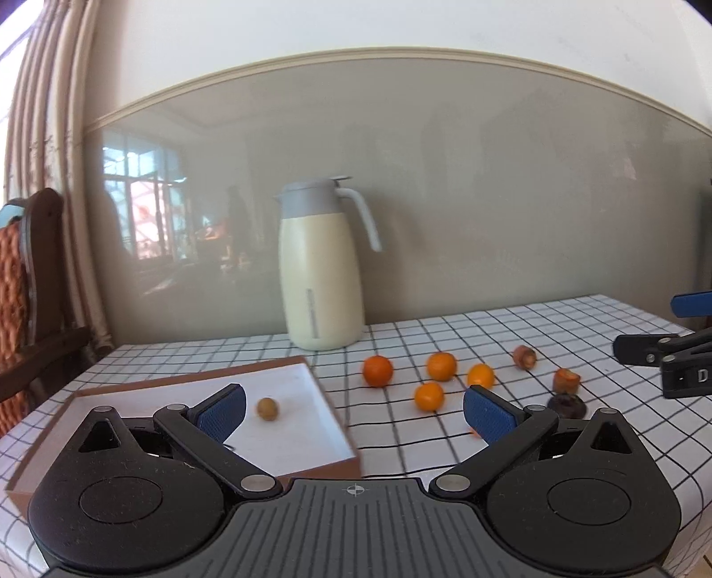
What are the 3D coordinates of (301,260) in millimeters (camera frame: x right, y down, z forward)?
(-84, -73, 510)

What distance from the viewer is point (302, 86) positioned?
1.851ft

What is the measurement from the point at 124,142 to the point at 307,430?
750mm

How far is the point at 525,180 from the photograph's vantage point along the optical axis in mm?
621

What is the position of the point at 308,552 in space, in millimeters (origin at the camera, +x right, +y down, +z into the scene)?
(-8, 39, 42)

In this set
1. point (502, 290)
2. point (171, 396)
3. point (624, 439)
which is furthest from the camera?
point (502, 290)

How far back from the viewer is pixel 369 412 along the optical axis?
361 millimetres

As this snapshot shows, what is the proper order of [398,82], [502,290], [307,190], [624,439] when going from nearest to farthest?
[624,439]
[307,190]
[398,82]
[502,290]

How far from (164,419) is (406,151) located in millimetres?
644

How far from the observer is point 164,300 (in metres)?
0.66

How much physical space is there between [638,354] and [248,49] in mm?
830

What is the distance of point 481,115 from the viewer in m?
0.59

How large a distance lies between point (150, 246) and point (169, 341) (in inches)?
8.72

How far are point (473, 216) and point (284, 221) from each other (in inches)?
14.97

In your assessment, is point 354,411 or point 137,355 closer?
point 354,411

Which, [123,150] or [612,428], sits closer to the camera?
[612,428]

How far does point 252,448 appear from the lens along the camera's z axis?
0.998ft

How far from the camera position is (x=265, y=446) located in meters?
0.31

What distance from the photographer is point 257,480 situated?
0.202ft

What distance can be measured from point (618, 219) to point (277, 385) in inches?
34.58

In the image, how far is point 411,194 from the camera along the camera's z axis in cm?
62.7

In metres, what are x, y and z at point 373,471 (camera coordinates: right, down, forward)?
(0.015, 0.143, 0.266)

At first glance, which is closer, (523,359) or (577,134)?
(523,359)
